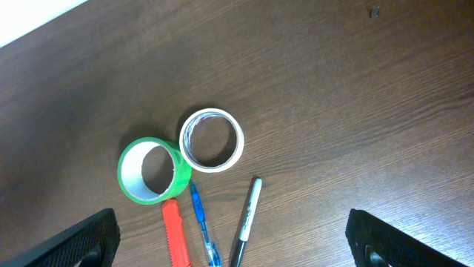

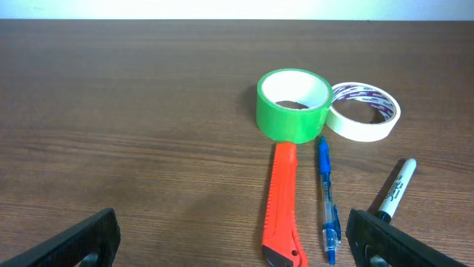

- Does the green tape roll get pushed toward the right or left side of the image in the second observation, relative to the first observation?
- Right.
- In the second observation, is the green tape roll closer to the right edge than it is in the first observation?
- Yes.
